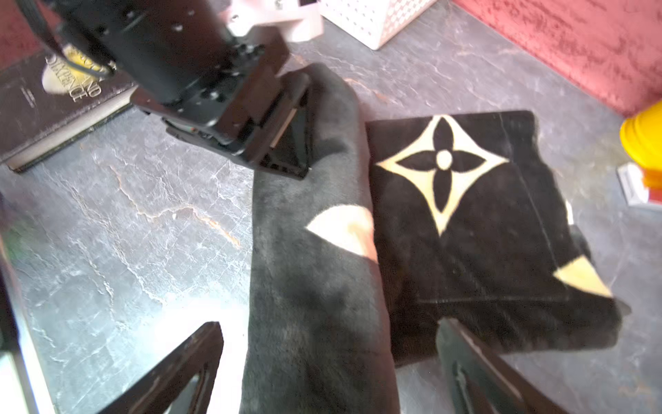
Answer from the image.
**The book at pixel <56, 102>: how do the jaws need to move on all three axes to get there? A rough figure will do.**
Left by 0.34 m, up by 0.06 m, forward by 0.25 m.

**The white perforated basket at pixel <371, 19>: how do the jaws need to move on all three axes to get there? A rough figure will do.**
Right by 0.06 m, up by 0.16 m, forward by 0.35 m.

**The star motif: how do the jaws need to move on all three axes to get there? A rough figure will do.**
Right by 0.14 m, up by 0.01 m, forward by 0.21 m.

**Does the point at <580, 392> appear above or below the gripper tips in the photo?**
Below.

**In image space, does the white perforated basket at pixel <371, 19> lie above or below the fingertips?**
Above.

